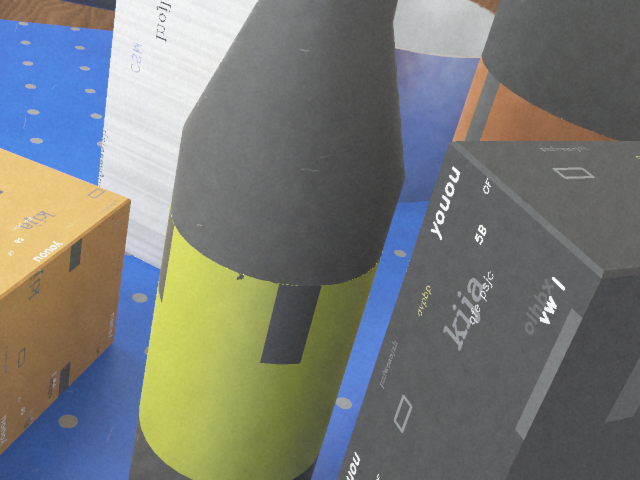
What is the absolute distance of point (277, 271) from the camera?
0.210m

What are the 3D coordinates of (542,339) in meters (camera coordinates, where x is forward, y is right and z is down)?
(0.136, 0.035, 0.016)

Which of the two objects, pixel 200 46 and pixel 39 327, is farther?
pixel 200 46

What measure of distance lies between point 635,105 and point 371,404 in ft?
0.374

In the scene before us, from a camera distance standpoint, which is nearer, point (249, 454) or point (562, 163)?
point (562, 163)

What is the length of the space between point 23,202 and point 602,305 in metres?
0.226

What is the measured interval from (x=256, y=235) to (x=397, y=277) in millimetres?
247

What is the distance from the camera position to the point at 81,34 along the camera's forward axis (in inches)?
24.86

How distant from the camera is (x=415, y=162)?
0.503 meters

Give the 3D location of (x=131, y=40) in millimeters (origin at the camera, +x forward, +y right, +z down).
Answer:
(359, -79, -84)

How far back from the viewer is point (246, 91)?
0.655ft

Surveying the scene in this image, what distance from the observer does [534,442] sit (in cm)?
14.3

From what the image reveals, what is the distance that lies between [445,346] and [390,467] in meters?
0.035

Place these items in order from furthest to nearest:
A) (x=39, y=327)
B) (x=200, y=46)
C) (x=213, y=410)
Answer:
(x=200, y=46) > (x=39, y=327) > (x=213, y=410)

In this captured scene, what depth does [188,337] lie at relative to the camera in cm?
22.9

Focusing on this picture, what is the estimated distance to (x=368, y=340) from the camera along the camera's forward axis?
0.394 metres

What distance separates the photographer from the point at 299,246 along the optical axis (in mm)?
207

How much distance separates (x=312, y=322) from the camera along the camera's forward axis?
0.222 metres

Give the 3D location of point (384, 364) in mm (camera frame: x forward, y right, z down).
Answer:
(178, 13, 26)

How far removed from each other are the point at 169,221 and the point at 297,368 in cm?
5.2

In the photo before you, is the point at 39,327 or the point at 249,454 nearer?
the point at 249,454

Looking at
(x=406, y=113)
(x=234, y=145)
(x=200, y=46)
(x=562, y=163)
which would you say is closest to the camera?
(x=562, y=163)
